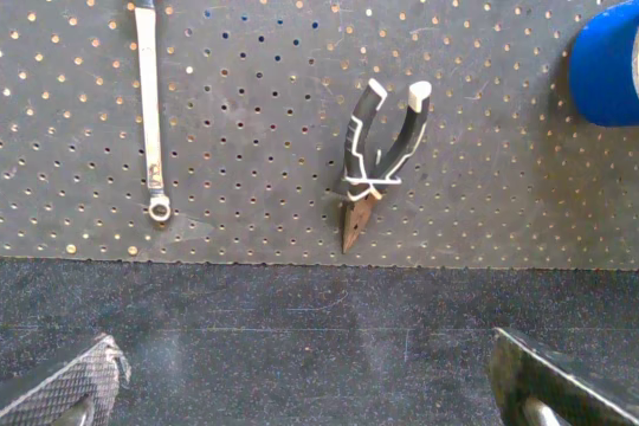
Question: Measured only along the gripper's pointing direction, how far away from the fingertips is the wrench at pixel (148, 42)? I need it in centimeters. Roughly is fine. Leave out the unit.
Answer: 24

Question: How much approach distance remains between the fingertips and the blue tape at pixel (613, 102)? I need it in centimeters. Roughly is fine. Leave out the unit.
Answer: 25

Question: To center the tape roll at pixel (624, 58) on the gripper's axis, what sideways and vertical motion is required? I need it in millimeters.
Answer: right: 221; up: 52

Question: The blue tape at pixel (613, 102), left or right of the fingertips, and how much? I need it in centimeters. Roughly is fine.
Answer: right: 23

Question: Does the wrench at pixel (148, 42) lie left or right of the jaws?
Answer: left

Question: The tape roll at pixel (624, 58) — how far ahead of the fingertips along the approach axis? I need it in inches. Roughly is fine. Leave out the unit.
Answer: 9

